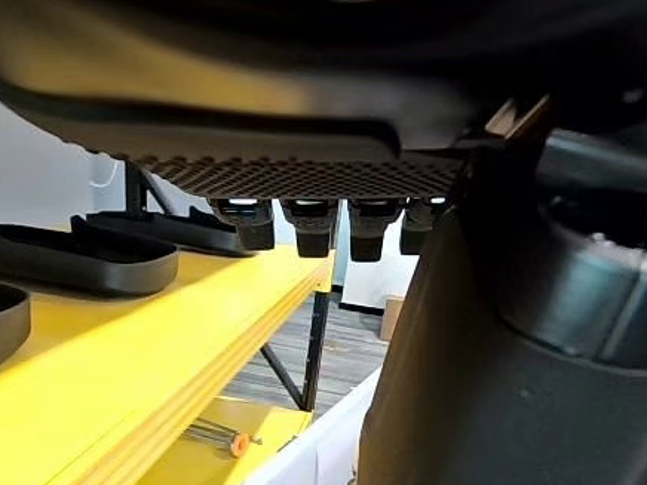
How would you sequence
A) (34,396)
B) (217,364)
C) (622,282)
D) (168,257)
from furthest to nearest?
(168,257) > (217,364) > (34,396) > (622,282)

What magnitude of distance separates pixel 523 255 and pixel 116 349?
37.4cm

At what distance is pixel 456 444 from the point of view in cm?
6.0

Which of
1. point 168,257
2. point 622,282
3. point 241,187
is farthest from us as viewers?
point 168,257

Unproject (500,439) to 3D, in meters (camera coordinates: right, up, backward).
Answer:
(0.024, -0.027, -0.057)

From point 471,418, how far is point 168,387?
305 mm

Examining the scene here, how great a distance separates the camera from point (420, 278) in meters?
0.07

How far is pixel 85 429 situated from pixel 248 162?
259mm

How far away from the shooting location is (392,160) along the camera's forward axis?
0.212 ft

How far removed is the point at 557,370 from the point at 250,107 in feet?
0.16

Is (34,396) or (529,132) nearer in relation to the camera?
(529,132)

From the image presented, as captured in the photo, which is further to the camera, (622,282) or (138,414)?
(138,414)

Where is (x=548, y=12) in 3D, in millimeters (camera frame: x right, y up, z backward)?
(23, 23, -46)

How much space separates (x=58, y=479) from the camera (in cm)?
22.4

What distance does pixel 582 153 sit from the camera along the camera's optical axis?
0.165 feet

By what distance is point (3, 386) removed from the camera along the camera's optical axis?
0.29 meters

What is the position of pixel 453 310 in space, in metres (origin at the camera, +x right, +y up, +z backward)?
(0.018, -0.010, -0.061)

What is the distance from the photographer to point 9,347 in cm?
31.9

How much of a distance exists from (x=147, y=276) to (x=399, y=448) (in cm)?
45.8

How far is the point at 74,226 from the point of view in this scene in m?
0.58

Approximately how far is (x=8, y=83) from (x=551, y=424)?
3.16 inches

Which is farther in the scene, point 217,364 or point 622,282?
point 217,364

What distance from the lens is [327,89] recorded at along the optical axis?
0.06 meters
